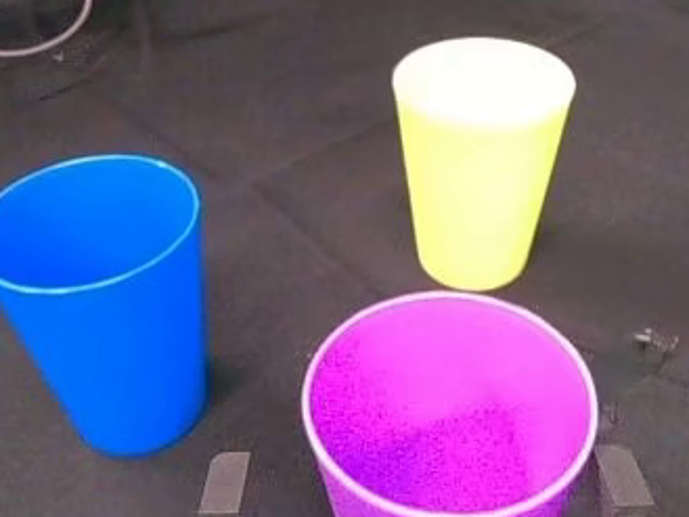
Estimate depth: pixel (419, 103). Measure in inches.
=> around 10.8 in
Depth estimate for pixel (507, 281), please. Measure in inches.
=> around 12.8 in
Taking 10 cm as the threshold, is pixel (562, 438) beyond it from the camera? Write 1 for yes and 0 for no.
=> 1
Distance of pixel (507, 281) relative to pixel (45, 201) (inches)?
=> around 6.8 in
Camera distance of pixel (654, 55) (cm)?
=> around 46.6 cm
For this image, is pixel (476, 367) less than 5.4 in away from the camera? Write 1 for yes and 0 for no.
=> 0
